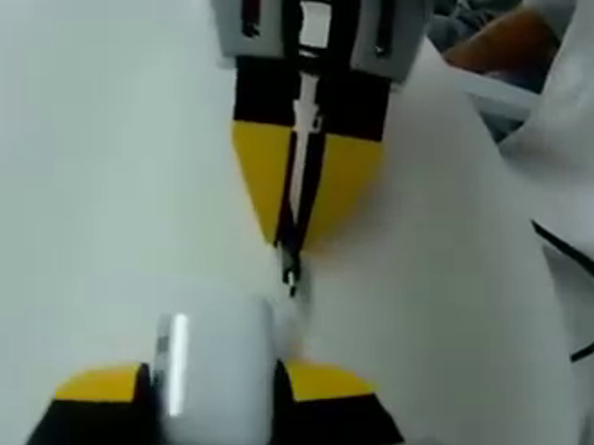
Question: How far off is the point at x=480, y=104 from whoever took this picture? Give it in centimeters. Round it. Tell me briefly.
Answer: Looking through the camera, the point at x=480, y=104 is about 43 centimetres away.

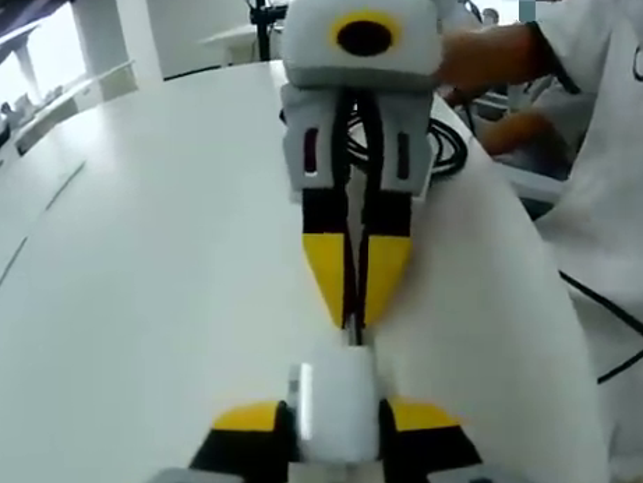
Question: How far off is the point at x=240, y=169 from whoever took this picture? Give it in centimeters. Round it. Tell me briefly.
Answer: Looking through the camera, the point at x=240, y=169 is about 27 centimetres away.

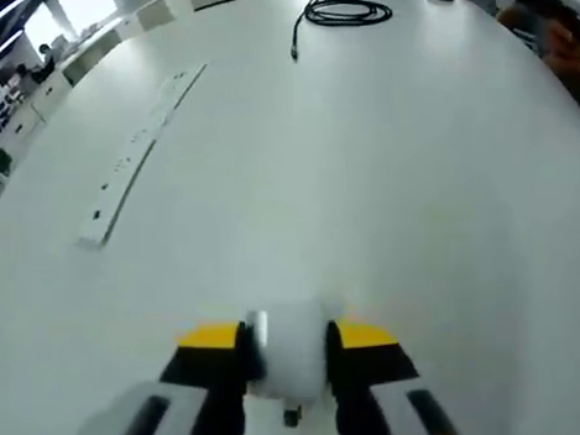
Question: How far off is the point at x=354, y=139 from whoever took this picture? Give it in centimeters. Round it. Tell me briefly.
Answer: Looking through the camera, the point at x=354, y=139 is about 20 centimetres away.

